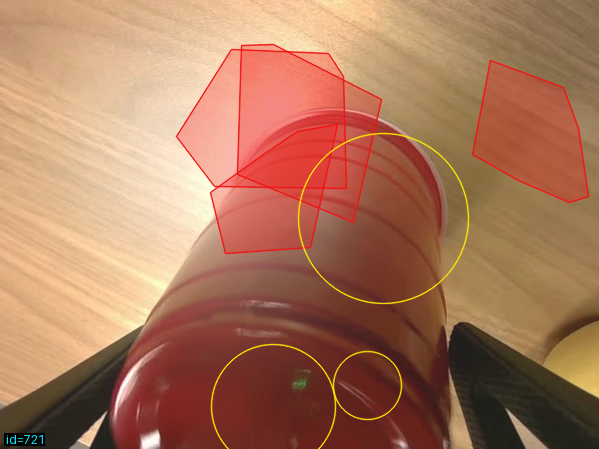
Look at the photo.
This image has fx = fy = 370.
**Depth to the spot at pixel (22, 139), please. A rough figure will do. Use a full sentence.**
The spot at pixel (22, 139) lies at roughly 18 centimetres from the camera.

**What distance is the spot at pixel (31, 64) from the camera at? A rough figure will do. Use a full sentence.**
The z-distance from the camera to the spot at pixel (31, 64) is 16 centimetres.

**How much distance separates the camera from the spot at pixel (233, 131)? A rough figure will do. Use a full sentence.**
From the lens, the spot at pixel (233, 131) is about 16 centimetres away.

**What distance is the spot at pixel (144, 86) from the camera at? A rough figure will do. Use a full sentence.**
The spot at pixel (144, 86) is at a depth of 16 centimetres.

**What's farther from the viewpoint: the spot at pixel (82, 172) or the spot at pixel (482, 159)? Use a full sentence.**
Of the spot at pixel (82, 172) and the spot at pixel (482, 159), the one with the larger depth is the spot at pixel (82, 172).

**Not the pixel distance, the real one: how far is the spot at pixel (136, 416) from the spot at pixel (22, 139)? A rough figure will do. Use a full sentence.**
The distance separating the spot at pixel (136, 416) and the spot at pixel (22, 139) is roughly 17 centimetres.

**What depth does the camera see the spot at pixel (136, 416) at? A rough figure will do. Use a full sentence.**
Measured from the camera, the spot at pixel (136, 416) is 7 centimetres away.

